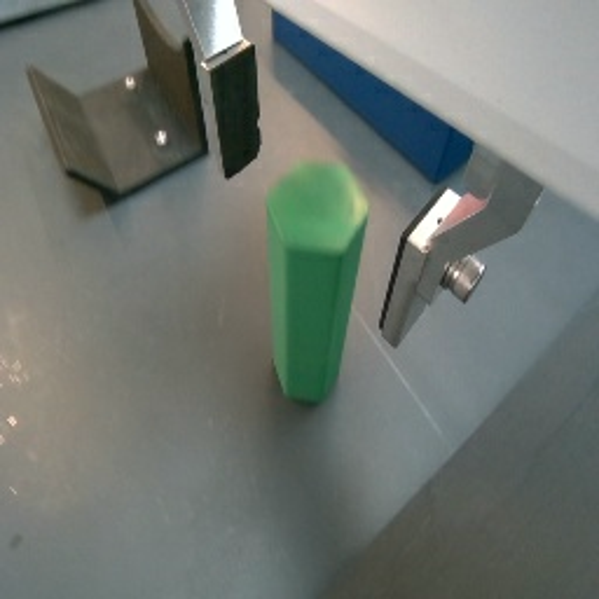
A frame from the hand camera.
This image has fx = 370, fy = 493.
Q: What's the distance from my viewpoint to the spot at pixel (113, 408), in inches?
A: 8.3 in.
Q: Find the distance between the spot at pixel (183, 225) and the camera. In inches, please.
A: 10.9 in.
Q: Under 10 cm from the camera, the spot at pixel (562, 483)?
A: No.
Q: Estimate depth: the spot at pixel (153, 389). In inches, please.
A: 8.6 in.
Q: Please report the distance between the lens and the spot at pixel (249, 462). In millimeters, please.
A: 199 mm.
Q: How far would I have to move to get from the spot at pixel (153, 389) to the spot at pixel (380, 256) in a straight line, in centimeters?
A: 16.6 cm.
